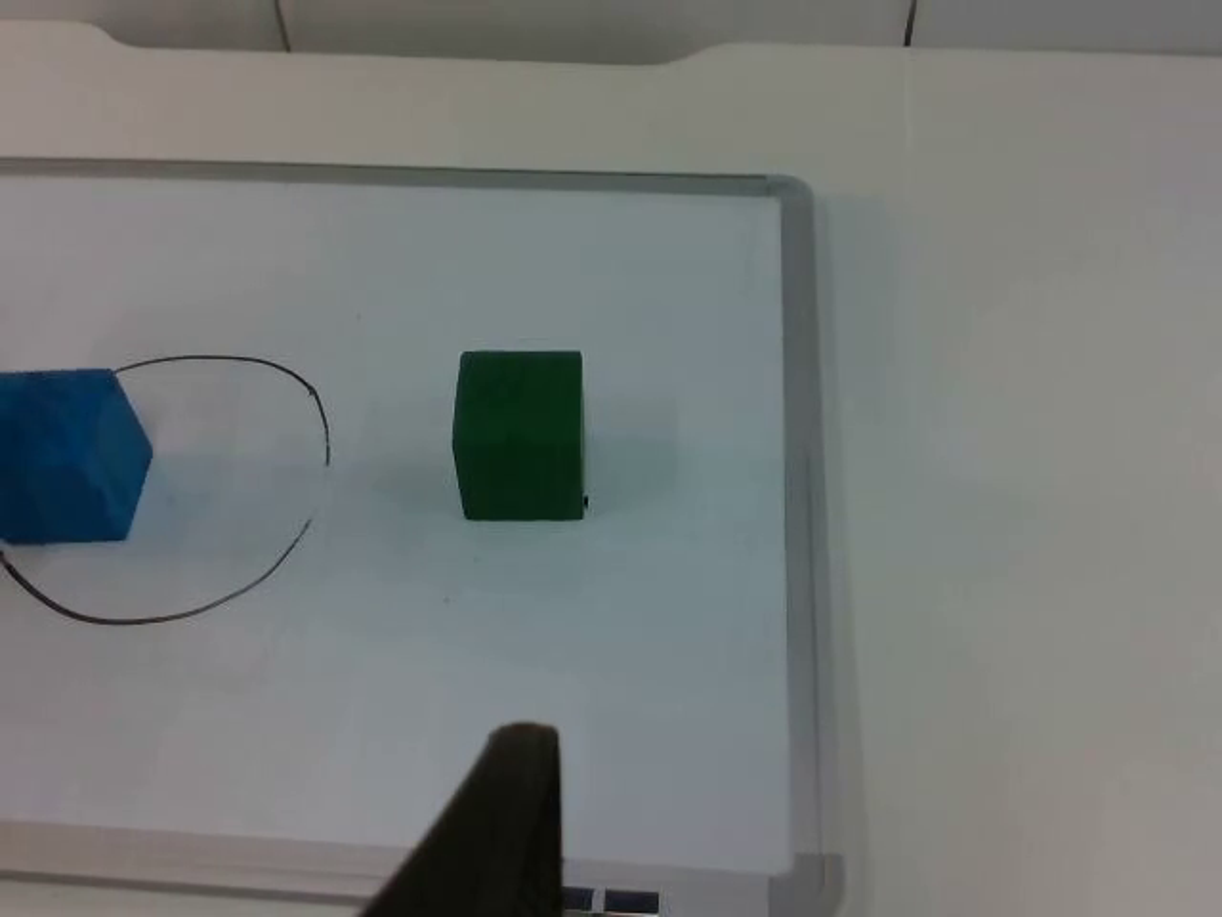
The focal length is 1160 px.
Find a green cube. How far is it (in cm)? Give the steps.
Location: (522, 432)
Opposite edges: (518, 352), (518, 520)
Span in pixels = 520 - 352 = 168 px
Physical span ≈ 6.7 cm
Depth = focal length · physical span / span in pixels = 1160 · 6.7 / 168 = 46.3 cm
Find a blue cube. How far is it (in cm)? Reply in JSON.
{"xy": [71, 455], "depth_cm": 43.1}
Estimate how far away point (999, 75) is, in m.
0.664
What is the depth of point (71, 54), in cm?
72.5
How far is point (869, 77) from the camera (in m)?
0.670
